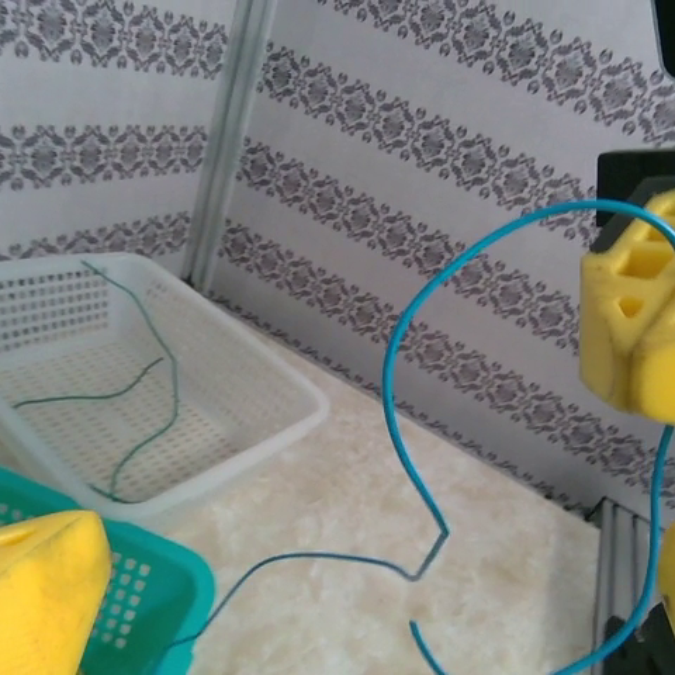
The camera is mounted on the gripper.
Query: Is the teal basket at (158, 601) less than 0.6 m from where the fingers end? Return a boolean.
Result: True
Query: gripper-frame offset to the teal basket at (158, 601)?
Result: Left by 0.153 m, down by 0.251 m, forward by 0.189 m
